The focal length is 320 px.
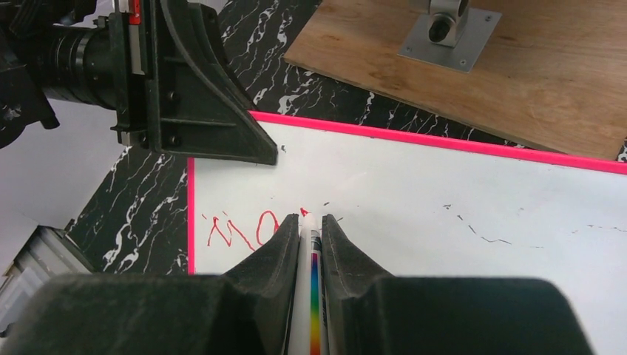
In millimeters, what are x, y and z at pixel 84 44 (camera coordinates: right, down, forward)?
(-154, -92, 213)

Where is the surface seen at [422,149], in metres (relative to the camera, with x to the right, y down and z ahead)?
(0.064, -0.018, 0.188)

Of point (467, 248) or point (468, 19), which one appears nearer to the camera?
point (467, 248)

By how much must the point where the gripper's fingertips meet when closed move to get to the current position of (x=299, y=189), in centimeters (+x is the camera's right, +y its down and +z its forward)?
(-0.2, -1.2, 6.9)

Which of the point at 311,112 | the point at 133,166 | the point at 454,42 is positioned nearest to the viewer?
the point at 454,42

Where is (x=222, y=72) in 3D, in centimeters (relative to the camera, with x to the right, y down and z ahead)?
(-6.3, -7.5, 22.1)

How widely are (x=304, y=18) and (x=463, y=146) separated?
1.497 ft

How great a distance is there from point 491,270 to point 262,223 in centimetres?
15.0

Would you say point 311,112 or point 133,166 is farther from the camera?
point 133,166

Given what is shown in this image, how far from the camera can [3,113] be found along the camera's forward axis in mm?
193

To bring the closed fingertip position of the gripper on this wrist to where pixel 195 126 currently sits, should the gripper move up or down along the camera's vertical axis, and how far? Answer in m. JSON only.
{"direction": "up", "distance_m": 0.054}

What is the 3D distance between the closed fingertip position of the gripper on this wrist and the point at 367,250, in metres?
0.079

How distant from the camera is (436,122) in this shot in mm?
402

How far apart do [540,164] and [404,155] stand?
7.1cm

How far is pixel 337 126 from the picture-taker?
0.202 meters

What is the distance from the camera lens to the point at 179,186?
0.497 metres

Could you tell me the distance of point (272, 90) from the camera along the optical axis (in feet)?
1.667

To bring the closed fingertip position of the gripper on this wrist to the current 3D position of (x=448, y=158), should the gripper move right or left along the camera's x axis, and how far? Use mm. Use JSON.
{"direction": "right", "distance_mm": 86}

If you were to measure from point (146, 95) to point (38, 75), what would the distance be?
0.288 feet

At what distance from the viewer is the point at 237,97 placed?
0.221 meters

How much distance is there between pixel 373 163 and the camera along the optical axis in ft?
0.652

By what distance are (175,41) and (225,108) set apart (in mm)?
48

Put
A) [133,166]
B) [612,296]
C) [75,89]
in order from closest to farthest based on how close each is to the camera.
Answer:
[612,296], [75,89], [133,166]

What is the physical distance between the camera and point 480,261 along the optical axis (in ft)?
0.623

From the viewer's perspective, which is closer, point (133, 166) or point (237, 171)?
point (237, 171)

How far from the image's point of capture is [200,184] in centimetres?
24.4

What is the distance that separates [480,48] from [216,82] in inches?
13.90
